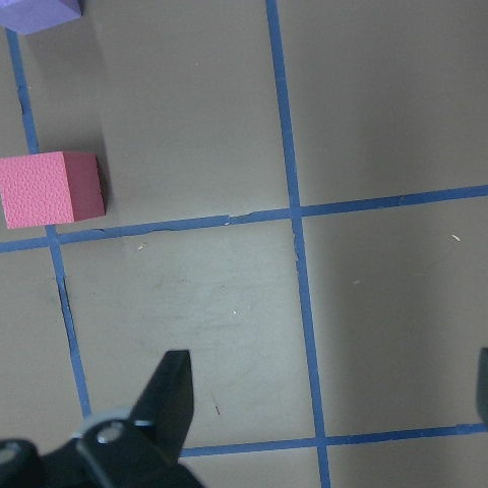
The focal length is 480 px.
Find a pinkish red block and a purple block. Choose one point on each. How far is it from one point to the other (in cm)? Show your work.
Pinkish red block: pixel (49, 187), depth ≈ 39.3 cm
Purple block: pixel (21, 15), depth ≈ 39.0 cm
Difference in the image plane ≈ 14.4 cm
Depth difference = 39.3 − 39.0 = 0.3 cm
Total distance = √(difference in the image plane² + depth difference²) = √(14.4² + 0.3²) = 14.4 cm
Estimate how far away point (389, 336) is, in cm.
46.4
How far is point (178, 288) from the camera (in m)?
0.465
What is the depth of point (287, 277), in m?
0.459
